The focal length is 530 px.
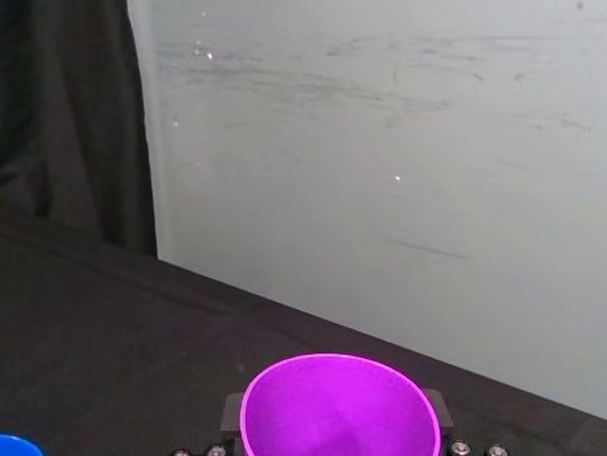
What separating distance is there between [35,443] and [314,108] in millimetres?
538

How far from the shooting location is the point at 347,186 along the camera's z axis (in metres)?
0.728

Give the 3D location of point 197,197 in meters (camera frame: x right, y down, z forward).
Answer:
(-0.182, -0.052, 0.898)

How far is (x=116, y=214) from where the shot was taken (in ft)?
2.958

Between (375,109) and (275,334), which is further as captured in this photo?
(375,109)

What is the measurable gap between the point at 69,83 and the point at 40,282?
0.446 m

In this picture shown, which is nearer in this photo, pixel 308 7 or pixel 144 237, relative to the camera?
pixel 308 7

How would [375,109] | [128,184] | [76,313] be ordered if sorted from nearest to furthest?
[76,313]
[375,109]
[128,184]

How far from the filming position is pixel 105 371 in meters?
0.370

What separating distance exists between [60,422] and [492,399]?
28.2 cm

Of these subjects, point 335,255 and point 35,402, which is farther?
point 335,255

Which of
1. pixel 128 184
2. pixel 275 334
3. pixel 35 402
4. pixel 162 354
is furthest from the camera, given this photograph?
pixel 128 184

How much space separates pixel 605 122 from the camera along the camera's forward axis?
53.6cm

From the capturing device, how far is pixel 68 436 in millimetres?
309

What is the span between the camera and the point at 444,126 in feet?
2.068

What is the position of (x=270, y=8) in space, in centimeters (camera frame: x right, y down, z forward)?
(-4.5, -29.5, 71.6)

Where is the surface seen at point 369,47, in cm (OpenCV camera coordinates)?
(8.2, -22.2, 65.4)

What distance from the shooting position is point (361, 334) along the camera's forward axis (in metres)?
0.418

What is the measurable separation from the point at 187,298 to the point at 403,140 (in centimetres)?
34.8

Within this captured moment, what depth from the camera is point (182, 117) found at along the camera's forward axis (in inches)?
33.88

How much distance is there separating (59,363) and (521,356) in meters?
0.538

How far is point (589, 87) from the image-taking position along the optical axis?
535 mm

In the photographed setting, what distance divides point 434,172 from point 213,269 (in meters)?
0.449
